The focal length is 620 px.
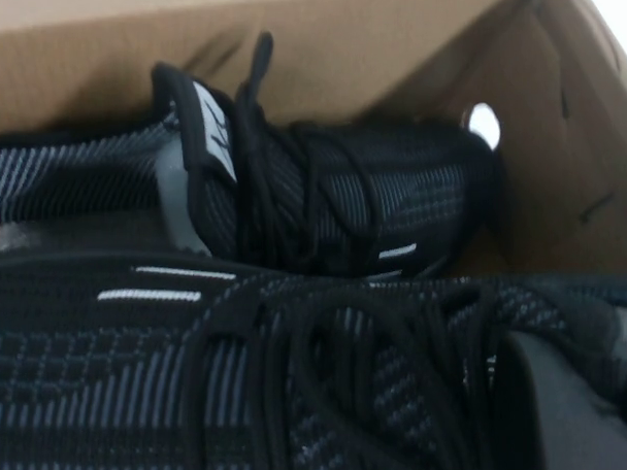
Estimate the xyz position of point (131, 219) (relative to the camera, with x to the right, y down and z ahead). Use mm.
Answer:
(-81, -7, 278)

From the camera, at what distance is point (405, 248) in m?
0.280

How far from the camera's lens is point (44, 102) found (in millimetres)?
223

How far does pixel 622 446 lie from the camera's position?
0.071 meters

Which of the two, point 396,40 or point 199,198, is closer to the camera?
point 199,198

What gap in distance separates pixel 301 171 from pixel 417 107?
123mm

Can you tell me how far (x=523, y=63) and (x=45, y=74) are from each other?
209mm

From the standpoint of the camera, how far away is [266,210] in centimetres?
22.2

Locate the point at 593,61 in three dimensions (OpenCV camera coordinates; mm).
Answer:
(116, -72, 263)

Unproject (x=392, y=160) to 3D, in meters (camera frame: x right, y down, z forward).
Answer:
(0.036, -0.034, 0.286)

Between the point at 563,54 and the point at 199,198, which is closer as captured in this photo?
the point at 199,198

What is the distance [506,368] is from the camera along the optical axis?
9.8 centimetres

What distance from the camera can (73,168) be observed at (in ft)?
0.801

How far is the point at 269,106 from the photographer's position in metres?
0.285

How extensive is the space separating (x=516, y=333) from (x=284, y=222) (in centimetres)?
13.5

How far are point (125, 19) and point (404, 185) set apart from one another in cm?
13.6

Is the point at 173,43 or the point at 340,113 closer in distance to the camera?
the point at 173,43

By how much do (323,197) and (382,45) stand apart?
80mm

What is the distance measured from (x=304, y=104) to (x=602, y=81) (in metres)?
0.129

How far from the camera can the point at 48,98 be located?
0.222 m

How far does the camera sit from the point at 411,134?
30.9cm
